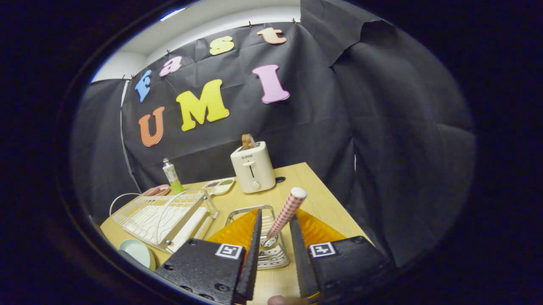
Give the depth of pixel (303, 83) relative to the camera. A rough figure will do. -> about 0.73 m
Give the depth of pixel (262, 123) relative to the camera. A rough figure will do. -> about 0.77 m
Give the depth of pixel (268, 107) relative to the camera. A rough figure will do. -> about 0.75 m
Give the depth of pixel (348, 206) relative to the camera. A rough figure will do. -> about 0.91 m
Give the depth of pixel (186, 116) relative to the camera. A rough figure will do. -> about 0.72 m
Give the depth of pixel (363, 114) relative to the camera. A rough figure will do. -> about 0.59 m
